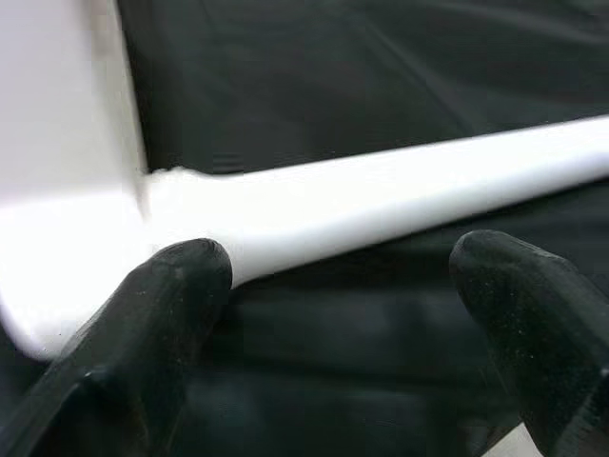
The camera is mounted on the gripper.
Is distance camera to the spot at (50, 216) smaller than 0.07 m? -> no
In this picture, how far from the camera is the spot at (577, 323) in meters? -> 0.060
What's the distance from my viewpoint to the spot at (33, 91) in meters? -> 0.076
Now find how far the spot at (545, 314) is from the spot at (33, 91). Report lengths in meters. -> 0.103
